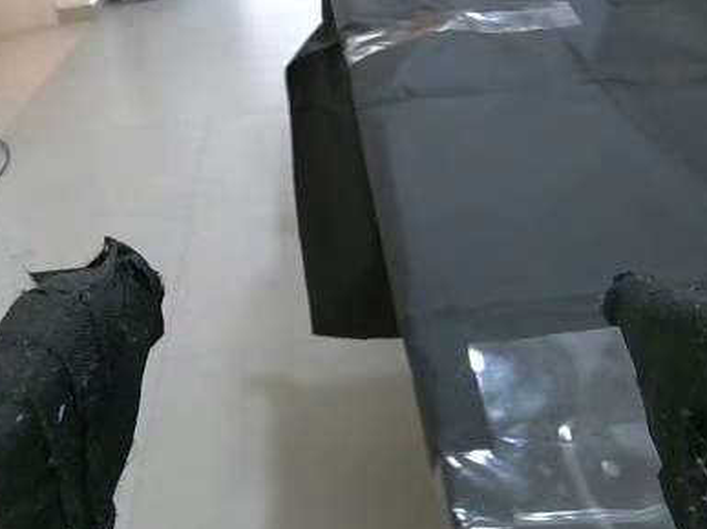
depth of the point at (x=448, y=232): 326 millimetres
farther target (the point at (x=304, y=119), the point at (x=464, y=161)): The point at (x=304, y=119)
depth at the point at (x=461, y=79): 460 millimetres
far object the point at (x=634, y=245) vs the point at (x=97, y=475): The point at (x=634, y=245)
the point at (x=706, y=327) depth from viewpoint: 81 millimetres
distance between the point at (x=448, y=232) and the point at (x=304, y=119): 544 millimetres
